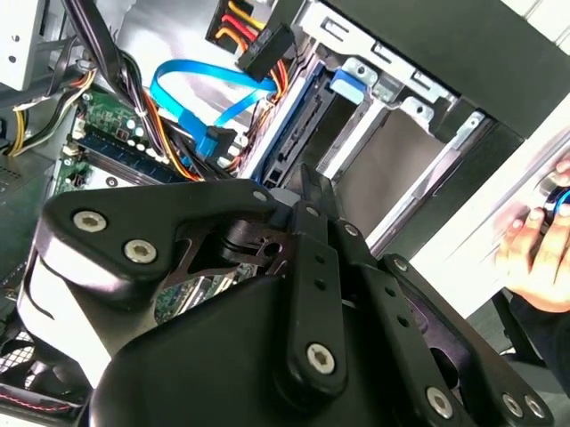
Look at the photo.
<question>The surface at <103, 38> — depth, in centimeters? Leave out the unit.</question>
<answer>19.2</answer>
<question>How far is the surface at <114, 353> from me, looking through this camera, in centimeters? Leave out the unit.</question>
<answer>6.5</answer>
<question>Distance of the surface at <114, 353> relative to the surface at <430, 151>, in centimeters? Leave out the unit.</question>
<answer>20.4</answer>
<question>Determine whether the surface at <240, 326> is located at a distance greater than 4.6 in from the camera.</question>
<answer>No.</answer>
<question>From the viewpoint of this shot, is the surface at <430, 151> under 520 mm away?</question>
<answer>Yes.</answer>
